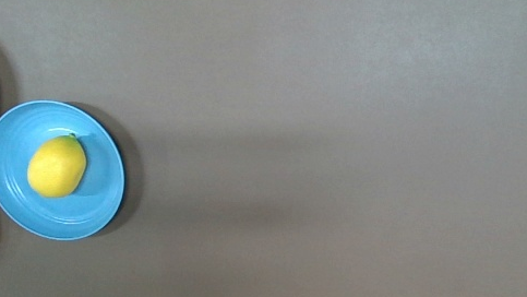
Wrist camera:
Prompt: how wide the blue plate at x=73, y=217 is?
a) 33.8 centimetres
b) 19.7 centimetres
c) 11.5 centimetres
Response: b)

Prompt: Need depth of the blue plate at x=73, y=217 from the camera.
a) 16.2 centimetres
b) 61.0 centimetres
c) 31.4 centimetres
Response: b)

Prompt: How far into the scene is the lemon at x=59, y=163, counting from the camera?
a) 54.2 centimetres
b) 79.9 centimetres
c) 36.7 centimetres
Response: a)

